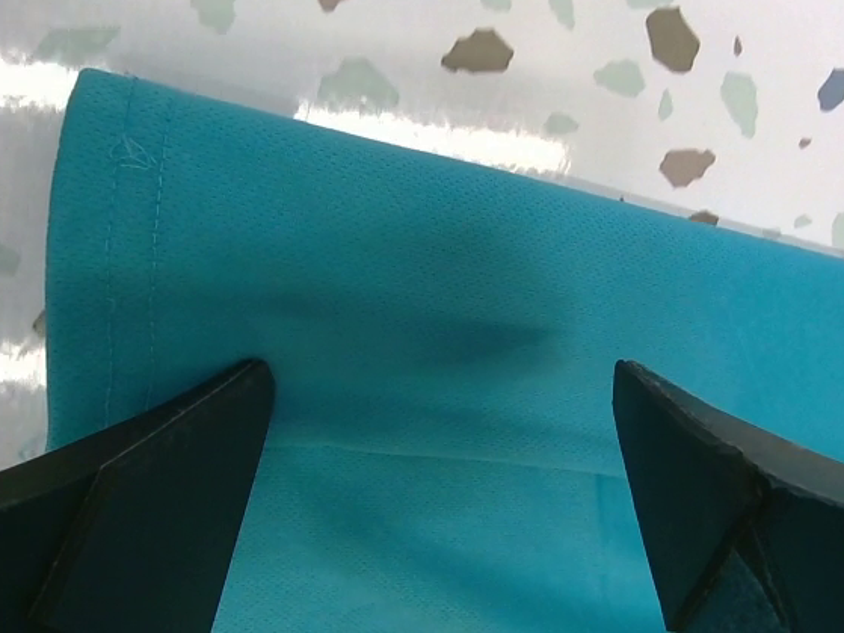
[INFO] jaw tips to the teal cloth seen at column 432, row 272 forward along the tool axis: 21 mm
